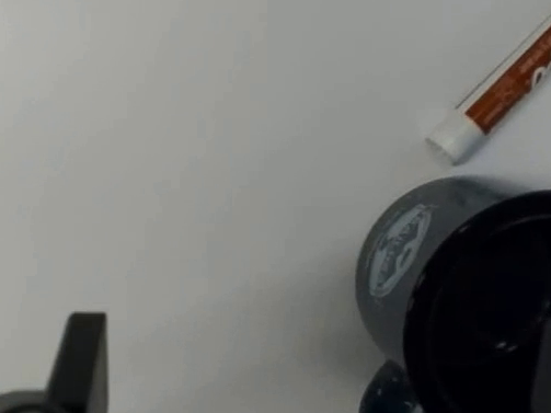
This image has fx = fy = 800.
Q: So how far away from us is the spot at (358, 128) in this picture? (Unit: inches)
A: It's about 14.7in away.
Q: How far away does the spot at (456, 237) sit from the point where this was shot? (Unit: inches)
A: 11.4in from the camera.
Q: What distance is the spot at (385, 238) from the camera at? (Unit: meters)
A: The spot at (385, 238) sits about 0.353m away.
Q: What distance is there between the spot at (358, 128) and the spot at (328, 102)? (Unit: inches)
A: The distance is about 0.7in.
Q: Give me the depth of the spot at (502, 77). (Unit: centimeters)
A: It's about 37.4cm away.
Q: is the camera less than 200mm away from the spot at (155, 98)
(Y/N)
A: N
